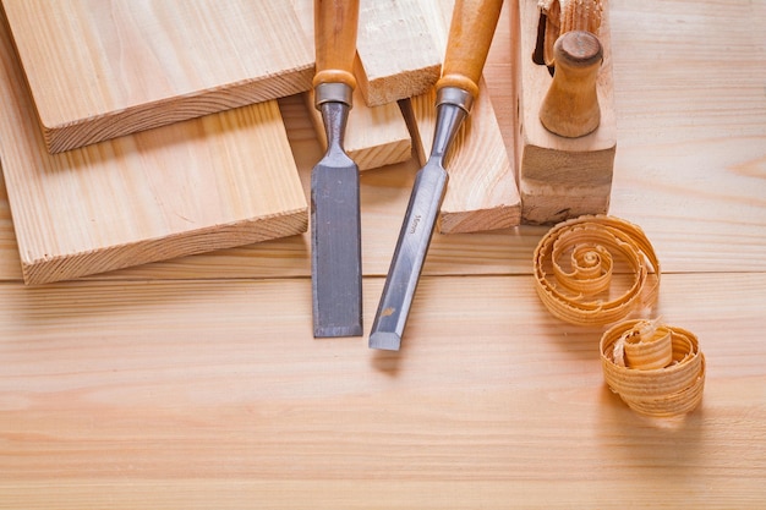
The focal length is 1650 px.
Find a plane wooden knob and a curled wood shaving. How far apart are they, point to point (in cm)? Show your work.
Plane wooden knob: at (574, 86), depth ≈ 79.6 cm
Curled wood shaving: at (594, 269), depth ≈ 83.3 cm
Difference across the image ≈ 9.0 cm
Depth difference = 83.3 - 79.6 = 3.7 cm
Distance = √(difference across the image² + depth difference²) = √(9.0² + 3.7²) = 9.7 cm
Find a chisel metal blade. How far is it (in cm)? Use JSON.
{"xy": [417, 228], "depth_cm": 82.5}
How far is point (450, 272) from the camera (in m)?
0.847
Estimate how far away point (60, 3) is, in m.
0.881
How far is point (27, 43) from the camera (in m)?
0.865
